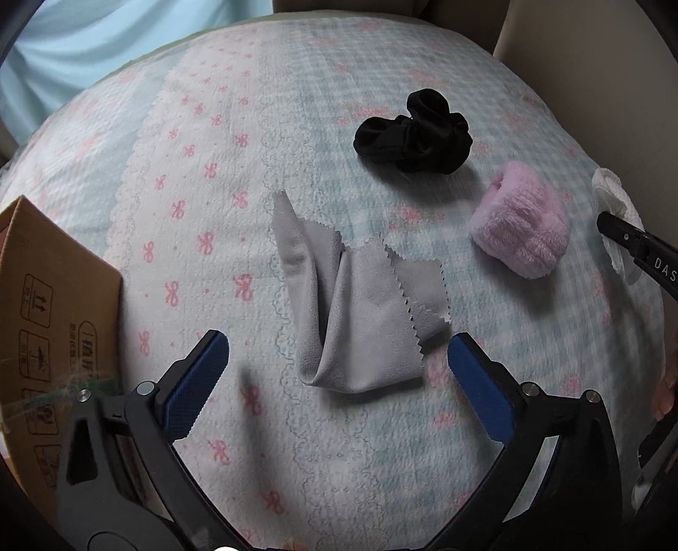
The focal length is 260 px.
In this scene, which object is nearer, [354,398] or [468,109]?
[354,398]

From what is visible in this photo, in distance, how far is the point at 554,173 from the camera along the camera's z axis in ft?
0.59

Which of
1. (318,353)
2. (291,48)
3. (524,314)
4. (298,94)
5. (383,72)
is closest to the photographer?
(318,353)

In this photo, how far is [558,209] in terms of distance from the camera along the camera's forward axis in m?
0.10

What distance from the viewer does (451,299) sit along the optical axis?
13.4 cm

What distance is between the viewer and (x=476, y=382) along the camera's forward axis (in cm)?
8.2

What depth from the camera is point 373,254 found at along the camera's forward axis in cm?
12.9

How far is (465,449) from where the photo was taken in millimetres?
100

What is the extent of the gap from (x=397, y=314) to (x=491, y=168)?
149 millimetres

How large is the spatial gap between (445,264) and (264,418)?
129 millimetres

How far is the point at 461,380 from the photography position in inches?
3.73

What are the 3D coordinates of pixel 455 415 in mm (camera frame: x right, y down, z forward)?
(61, 82, 109)

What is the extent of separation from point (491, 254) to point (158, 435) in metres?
0.17

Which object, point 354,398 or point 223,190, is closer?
point 354,398

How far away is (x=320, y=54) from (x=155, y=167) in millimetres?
231

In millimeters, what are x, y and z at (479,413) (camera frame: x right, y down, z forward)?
(53, 58, 76)

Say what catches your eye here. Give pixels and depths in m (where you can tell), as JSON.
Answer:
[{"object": "patterned bed cover", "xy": [238, 177], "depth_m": 0.166}, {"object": "fluffy pink roll", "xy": [524, 223], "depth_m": 0.104}, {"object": "crumpled grey cloth", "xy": [359, 314], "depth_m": 0.117}, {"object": "cardboard box", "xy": [51, 330]}]

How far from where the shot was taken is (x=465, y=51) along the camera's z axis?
0.935 ft
